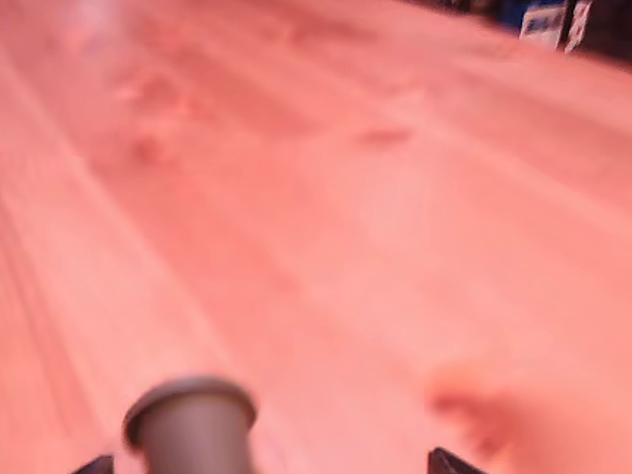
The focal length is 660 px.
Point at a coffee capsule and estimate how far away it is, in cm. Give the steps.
Pixel: (193, 468)
Edges: (147, 472), (253, 468)
Size in the image = sqrt((253 - 147)^2 + (472 - 468)^2) = 106 px
Actual size: about 2.7 cm
Distance from the camera = focal length * actual size / size in the image = 660 * 2.7 / 106 = 16.8 cm
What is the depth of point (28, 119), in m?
0.415
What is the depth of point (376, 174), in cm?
33.5
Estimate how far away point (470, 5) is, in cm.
209.3
